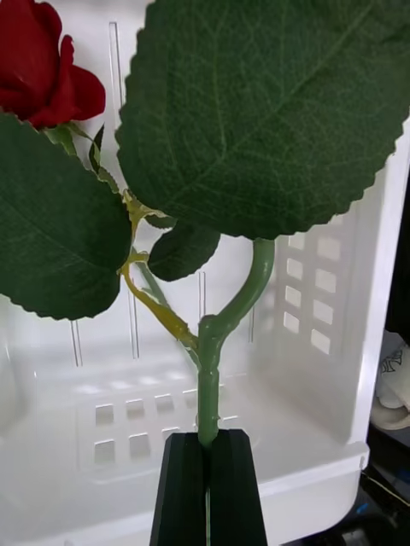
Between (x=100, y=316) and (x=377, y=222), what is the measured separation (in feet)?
0.695

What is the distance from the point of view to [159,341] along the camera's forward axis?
0.292 meters

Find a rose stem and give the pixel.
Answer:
(208, 375)

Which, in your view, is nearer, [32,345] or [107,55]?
[107,55]

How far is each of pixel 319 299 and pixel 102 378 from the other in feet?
0.626

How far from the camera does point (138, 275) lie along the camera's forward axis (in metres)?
0.270

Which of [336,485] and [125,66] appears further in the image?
[336,485]

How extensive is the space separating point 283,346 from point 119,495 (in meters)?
0.172

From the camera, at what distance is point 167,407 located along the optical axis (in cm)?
28.6

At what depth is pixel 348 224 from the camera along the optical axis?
0.727 ft

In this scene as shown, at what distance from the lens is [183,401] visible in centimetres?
29.3

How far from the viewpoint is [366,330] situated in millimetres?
219

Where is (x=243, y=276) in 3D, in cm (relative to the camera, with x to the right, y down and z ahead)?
(3.8, 0.2, 29.5)

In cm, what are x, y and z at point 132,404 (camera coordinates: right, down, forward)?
(-5.8, 11.3, 28.8)

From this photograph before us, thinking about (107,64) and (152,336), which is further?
(152,336)

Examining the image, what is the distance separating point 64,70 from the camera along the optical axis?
17.5 centimetres

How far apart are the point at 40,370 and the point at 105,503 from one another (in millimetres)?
114

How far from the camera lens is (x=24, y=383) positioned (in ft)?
0.880
